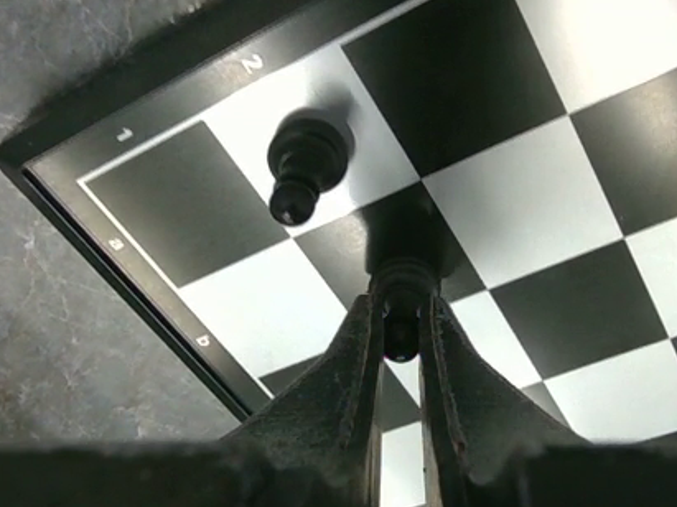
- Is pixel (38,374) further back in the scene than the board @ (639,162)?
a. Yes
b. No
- a. Yes
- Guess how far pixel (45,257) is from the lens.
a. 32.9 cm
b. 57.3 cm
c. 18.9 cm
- c. 18.9 cm
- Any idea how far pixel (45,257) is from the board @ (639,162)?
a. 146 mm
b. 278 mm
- a. 146 mm
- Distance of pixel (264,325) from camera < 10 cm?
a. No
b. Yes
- a. No
